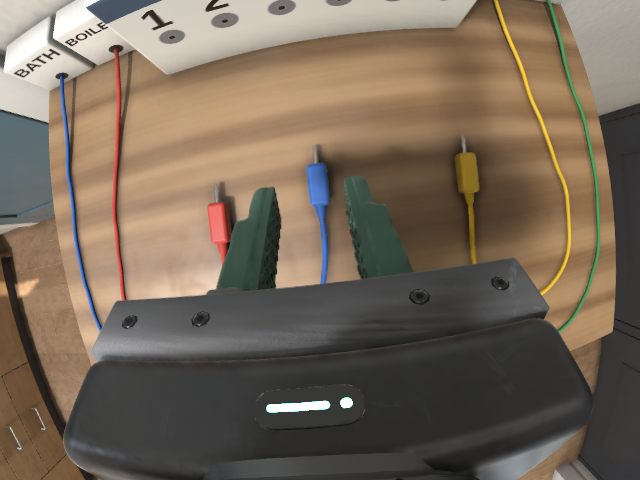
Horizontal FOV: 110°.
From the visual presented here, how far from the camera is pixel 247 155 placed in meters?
0.240

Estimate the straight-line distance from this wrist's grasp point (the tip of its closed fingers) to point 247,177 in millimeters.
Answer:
97

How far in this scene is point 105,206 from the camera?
0.245m

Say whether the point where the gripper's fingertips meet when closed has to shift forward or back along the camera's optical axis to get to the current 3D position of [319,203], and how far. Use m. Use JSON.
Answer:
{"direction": "forward", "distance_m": 0.067}

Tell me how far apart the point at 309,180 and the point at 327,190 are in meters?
0.014

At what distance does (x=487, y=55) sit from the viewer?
0.751ft

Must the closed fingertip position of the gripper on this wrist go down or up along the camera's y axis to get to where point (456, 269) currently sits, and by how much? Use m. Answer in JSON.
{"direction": "down", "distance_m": 0.027}

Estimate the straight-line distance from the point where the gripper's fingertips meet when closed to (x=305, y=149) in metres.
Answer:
0.090

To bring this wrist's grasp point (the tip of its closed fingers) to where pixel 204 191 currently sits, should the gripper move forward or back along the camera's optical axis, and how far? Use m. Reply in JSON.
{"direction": "forward", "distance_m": 0.081}

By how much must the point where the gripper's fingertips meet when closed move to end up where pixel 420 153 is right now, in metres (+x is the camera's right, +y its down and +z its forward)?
(0.080, -0.046, 0.076)

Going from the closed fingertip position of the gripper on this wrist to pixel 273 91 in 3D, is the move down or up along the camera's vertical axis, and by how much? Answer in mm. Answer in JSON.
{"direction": "up", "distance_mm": 94}

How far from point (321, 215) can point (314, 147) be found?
0.161ft

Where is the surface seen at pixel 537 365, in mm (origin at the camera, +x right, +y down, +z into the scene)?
(41, 24, 51)

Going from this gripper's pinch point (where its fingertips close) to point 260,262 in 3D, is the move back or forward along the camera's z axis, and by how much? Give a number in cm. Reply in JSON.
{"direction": "back", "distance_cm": 5.3}

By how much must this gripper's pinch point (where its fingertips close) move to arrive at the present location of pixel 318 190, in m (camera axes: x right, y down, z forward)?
(0.003, -0.014, 0.065)

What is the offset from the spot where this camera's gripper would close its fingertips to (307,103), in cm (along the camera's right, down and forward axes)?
(-0.5, -8.3, 7.4)

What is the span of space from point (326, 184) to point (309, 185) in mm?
12

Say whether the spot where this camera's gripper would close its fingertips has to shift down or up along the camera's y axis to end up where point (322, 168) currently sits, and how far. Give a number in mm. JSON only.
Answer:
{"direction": "up", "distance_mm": 30}

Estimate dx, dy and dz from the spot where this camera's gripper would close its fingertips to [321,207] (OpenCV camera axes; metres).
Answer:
(0.005, -0.003, 0.070)

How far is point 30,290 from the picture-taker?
108.9 centimetres
